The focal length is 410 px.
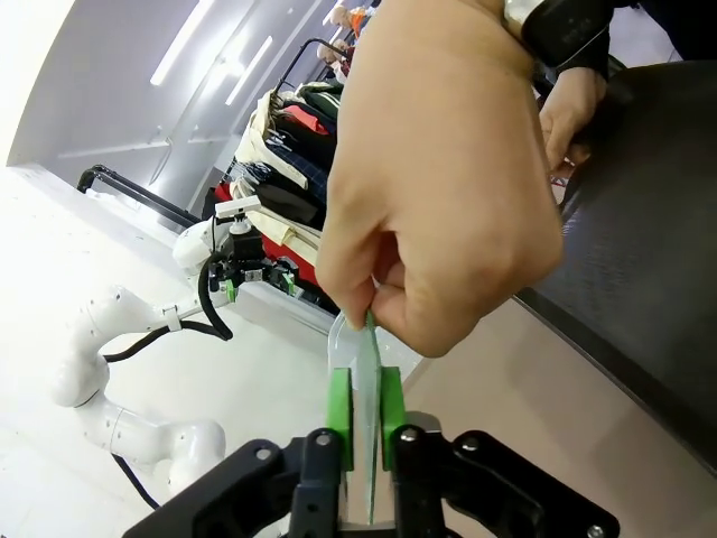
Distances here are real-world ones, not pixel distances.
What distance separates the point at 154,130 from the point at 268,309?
234.1 cm

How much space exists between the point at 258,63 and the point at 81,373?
16.849 ft

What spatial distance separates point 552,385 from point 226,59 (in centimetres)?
444.7

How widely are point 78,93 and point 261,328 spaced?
173.4 centimetres

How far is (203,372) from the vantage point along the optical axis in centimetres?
181.2

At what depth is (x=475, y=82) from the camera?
0.369ft

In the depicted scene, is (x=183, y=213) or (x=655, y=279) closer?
(x=655, y=279)

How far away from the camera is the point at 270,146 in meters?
1.638

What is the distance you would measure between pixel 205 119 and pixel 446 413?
15.651 ft

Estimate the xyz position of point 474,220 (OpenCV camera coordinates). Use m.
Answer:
(0.034, -0.017, 0.117)

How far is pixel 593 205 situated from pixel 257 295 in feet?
6.194

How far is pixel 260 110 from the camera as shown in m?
1.722

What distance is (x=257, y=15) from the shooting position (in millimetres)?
3610

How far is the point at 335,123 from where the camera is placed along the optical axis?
157.6cm

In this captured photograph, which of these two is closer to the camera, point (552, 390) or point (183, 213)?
point (552, 390)

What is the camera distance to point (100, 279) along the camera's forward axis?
1.649 meters

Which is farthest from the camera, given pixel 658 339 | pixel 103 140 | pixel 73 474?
pixel 103 140

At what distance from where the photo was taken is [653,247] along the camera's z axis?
239 mm

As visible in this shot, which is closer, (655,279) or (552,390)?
(655,279)

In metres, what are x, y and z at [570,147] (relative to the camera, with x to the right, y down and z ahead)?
(0.212, -0.131, 0.352)

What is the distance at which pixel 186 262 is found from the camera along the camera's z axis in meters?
0.753

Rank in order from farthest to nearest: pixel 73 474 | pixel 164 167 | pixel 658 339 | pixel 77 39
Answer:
pixel 164 167
pixel 73 474
pixel 77 39
pixel 658 339

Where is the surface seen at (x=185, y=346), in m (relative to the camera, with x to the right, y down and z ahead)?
(-0.828, 0.327, 1.785)
